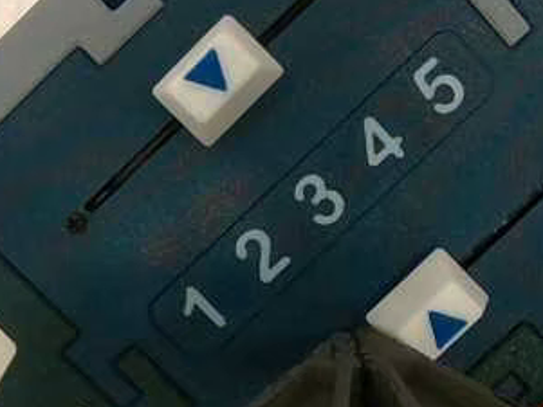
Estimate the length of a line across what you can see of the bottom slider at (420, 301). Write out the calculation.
True size ≈ 1.5 cm
Endpoints: (400, 281), (459, 339)
Apparent size = sqrt((459 - 400)^2 + (339 - 281)^2) = 83 px
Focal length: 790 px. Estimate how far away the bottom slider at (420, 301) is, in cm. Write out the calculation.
Depth = focal length * true size / apparent size = 790 * 1.5 / 83 = 14.3 cm
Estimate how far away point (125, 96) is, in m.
0.141
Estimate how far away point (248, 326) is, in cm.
14.8
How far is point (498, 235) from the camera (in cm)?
14.9
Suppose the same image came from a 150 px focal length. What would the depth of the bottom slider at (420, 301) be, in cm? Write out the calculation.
Depth = focal length * true size / apparent size = 150 * 1.5 / 83 = 2.7 cm
